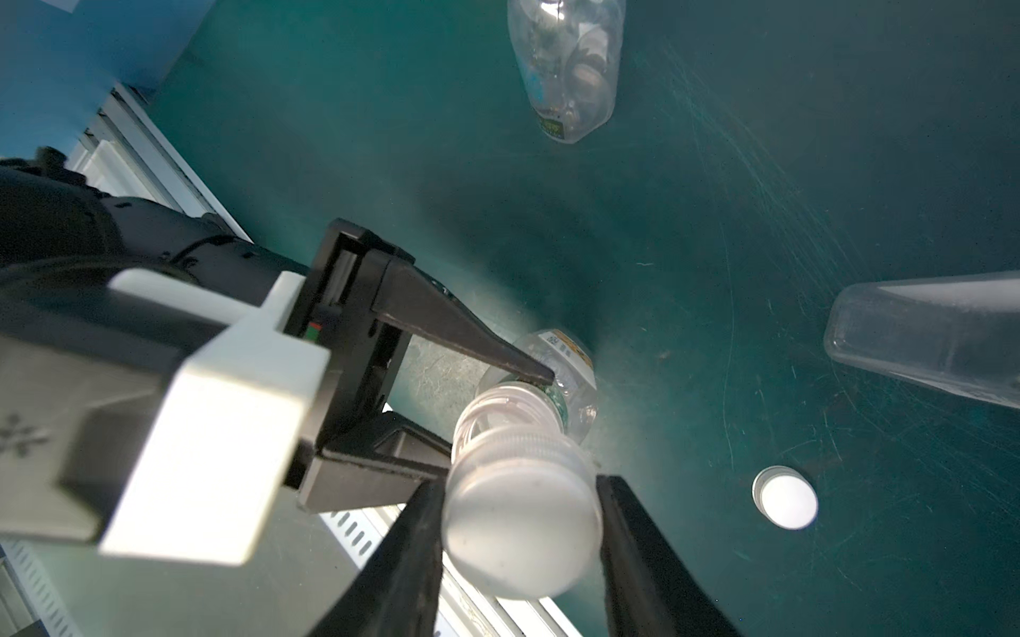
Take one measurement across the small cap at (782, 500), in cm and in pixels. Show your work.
Real size: about 3.9 cm
Edges: (766, 516), (804, 479)
Size in pixels = sqrt((804 - 766)^2 + (516 - 479)^2) = 53 px
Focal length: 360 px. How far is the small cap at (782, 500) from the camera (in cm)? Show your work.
Distance = focal length * real size / size in pixels = 360 * 3.9 / 53 = 26.5 cm
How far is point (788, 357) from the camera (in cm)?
28.6
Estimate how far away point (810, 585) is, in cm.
27.7
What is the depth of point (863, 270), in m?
0.28
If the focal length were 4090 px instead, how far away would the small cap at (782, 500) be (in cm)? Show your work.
Distance = focal length * real size / size in pixels = 4090 * 3.9 / 53 = 301.0 cm
